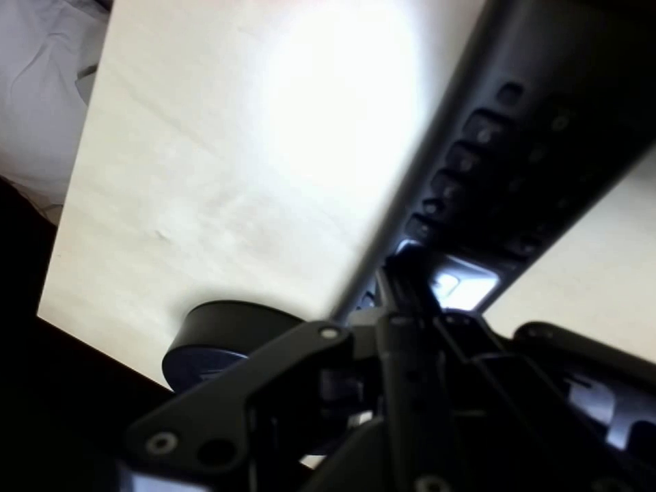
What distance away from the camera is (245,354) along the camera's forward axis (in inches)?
9.59

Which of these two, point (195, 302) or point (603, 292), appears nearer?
point (603, 292)

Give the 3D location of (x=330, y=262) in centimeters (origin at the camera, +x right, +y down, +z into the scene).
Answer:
(0.1, 0.7, 22.0)

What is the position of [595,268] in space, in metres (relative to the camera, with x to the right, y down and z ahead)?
(0.093, 0.008, 0.180)

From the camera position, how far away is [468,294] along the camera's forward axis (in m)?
0.172

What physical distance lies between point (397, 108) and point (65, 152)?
2.389ft

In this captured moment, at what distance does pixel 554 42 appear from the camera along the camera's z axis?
11.4 centimetres

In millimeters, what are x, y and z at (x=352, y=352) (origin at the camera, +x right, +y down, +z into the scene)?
(6, 26, 123)

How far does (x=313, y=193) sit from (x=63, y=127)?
650mm

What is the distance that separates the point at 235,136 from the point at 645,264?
0.148m

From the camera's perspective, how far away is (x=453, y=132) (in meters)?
0.136

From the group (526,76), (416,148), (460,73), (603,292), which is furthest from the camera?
(603,292)

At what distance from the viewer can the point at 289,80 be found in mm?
160

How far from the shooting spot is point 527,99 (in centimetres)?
12.3

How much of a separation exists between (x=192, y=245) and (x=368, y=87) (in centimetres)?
12.6

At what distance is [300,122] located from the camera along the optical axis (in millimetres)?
171

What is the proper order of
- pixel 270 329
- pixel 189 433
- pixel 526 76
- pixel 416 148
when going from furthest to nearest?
pixel 270 329 → pixel 416 148 → pixel 526 76 → pixel 189 433

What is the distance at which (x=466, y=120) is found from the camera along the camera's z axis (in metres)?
0.132

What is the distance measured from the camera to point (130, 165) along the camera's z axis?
0.212 metres

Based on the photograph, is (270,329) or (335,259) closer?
(335,259)

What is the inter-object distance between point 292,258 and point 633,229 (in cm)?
12.9

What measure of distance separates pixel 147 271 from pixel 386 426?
0.710 ft
